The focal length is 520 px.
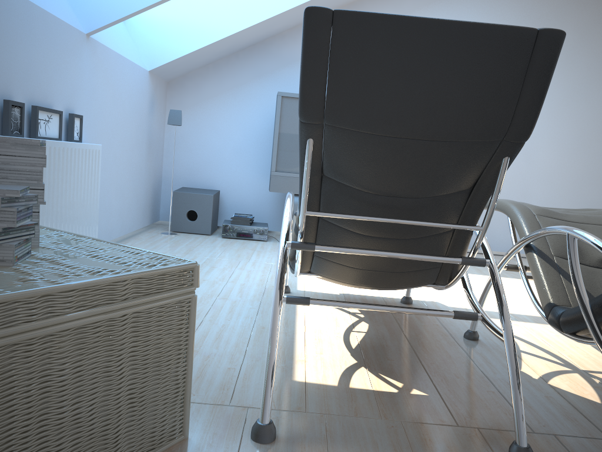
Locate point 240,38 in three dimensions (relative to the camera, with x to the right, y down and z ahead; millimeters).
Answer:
(-576, -1789, 4981)

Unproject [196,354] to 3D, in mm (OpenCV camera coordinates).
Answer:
(-422, 517, 2108)

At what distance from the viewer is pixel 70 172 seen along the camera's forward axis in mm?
3082

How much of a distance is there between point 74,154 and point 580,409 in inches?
114

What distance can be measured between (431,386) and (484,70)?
1.17m

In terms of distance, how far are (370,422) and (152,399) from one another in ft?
2.32

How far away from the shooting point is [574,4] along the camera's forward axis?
5348mm

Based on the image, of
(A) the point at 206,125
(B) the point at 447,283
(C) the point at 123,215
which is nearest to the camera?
(B) the point at 447,283

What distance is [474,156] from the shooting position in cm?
168

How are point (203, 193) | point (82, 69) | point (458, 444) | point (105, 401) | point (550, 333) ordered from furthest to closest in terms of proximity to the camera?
1. point (203, 193)
2. point (82, 69)
3. point (550, 333)
4. point (458, 444)
5. point (105, 401)

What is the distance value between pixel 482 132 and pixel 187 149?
4.35 metres

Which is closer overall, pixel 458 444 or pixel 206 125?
pixel 458 444

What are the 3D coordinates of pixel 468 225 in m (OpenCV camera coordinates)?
(0.59, 0.00, 1.83)

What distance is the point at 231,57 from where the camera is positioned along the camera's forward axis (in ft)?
17.8

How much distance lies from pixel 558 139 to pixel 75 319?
18.2 ft

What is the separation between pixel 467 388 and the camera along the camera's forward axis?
202 centimetres

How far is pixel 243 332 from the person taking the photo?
241 cm

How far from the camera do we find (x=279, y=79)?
545 cm

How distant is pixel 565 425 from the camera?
1.78m

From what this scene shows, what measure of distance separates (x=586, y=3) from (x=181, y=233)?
474 centimetres

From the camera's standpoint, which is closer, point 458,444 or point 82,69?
point 458,444

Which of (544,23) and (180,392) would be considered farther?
(544,23)

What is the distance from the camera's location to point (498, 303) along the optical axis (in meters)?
1.77
